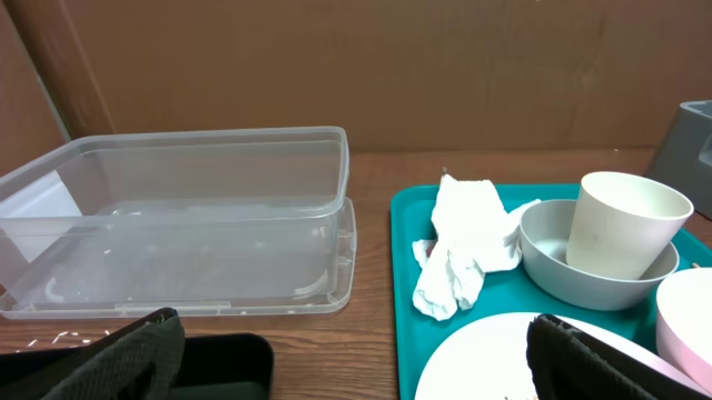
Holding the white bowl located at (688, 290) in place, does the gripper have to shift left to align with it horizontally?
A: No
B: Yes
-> A
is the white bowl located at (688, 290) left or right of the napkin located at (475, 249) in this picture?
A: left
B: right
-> B
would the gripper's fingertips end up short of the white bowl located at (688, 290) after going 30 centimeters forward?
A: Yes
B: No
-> B
